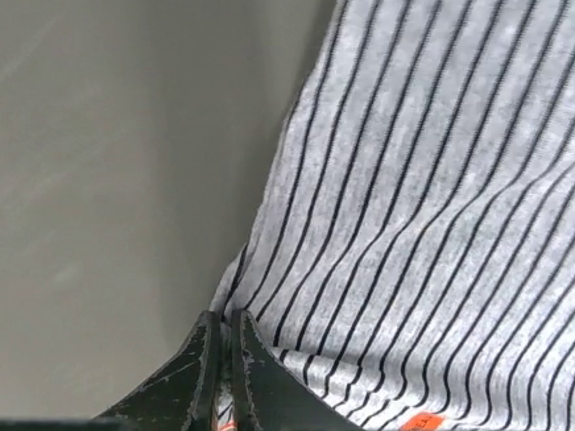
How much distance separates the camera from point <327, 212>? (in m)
0.14 metres
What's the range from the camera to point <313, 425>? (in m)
0.07 metres
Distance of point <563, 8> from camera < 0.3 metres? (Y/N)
Y
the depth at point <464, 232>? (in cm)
14 centimetres
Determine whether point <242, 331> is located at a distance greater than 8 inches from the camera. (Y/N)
N
